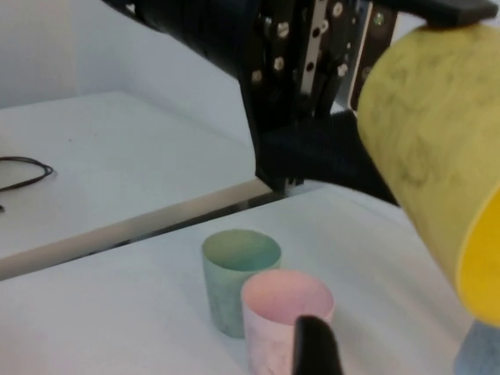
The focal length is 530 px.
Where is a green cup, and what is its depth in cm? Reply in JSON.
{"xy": [234, 253], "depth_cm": 54.3}
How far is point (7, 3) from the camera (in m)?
1.22
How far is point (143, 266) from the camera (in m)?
0.64
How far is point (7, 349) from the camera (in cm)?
51.2
